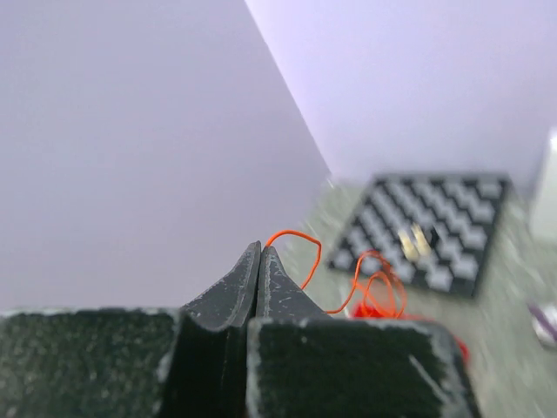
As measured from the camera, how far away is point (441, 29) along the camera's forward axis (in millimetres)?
595

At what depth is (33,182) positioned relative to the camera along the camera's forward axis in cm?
52.5

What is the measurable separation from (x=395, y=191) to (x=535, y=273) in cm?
35.2

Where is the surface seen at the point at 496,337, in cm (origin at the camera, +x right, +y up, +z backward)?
(35.3, -20.3, -54.2)

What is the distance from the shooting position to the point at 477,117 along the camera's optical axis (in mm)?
672

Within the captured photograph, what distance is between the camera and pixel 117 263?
62.9 cm

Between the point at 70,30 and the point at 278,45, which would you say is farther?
the point at 278,45

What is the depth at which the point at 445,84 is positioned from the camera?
662 millimetres

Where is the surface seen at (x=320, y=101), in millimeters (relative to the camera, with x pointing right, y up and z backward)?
(110, 278, -863)

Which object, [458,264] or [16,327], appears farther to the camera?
[458,264]

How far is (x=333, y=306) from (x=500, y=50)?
1.848 ft

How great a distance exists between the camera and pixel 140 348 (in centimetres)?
3.2

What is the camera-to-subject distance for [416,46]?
639 mm

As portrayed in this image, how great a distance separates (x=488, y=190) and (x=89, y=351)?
0.84 meters

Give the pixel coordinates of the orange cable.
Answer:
[319,251]

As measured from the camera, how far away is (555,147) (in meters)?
0.51

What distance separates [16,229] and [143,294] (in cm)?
24.7

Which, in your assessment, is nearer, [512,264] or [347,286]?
[512,264]
